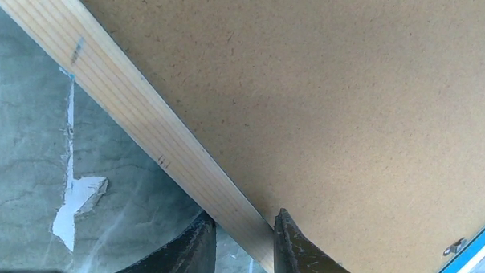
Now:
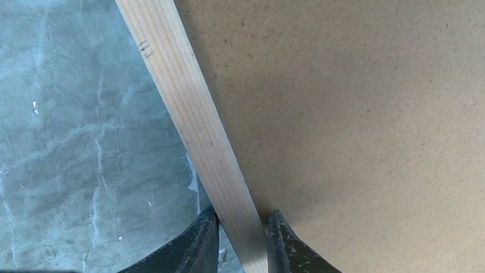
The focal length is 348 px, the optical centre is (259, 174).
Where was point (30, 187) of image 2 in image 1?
out of view
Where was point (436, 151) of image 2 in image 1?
[365, 106]
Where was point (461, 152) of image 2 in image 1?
[387, 115]
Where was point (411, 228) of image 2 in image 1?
[330, 195]
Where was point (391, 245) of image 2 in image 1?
[307, 211]
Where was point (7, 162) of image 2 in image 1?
out of view
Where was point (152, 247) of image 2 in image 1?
out of view
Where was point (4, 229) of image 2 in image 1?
out of view
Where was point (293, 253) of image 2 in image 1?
on the gripper
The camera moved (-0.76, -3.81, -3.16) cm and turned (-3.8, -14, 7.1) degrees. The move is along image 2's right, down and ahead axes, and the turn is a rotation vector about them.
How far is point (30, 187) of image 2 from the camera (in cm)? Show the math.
Same point in image 1: out of view, so can't triangulate
Depth ≈ 12.3 cm
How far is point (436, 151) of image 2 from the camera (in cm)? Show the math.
Same point in image 1: (365, 106)
Lens distortion: small
Corrected for the turn = (365, 106) rotated by (3.8, 14, -7.1) degrees = (458, 52)
Parallax in y = 52 - 151 = -99 px
Pixels from centre = 52 - 174 = -122 px
Depth = (focal length * move down - pixels from centre * move ahead) / parallax = (348 * (-3.81) - (-122) * (-3.16)) / (-99) = (-1325.88 - 385.52) / (-99) = -1711.4 / (-99) = 17.3 cm
